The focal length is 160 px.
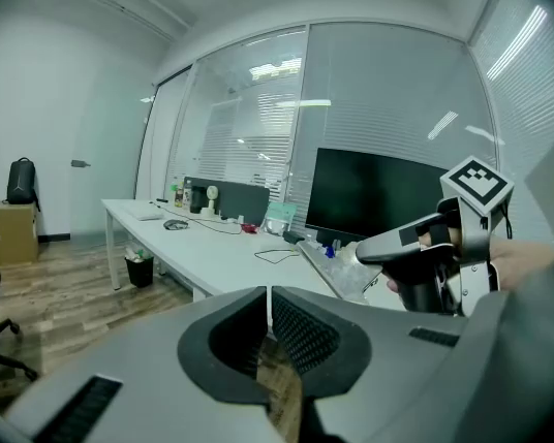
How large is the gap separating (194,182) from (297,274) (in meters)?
1.007

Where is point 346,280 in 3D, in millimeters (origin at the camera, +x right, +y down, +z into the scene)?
(85, 73, 179)

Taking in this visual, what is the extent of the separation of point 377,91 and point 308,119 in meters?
0.448

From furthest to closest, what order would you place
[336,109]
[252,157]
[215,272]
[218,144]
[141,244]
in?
[218,144] → [252,157] → [336,109] → [141,244] → [215,272]

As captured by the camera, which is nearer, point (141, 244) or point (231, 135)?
point (141, 244)

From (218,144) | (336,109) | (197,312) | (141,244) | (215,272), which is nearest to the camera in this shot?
(197,312)

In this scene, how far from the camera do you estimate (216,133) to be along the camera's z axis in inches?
42.91

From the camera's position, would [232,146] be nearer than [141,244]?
No

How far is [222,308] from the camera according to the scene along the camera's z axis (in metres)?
0.076

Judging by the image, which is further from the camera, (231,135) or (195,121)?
(195,121)

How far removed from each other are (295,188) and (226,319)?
837 mm

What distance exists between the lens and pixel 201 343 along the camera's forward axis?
0.160ft

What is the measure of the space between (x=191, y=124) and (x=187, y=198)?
31.20 inches

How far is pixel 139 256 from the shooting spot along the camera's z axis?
3.329 feet

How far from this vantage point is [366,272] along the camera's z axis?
6.91 inches

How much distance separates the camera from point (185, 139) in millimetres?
1239

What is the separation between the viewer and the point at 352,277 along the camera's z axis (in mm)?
179

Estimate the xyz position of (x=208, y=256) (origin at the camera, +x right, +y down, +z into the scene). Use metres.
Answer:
(-0.206, 0.108, 0.442)

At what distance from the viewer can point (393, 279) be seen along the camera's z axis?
0.524ft

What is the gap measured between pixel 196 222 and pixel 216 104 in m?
1.052

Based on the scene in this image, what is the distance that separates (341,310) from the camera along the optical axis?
7.5 centimetres

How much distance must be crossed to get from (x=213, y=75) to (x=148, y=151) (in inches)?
50.61

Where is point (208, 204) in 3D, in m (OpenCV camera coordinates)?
(-0.474, -0.112, 1.012)
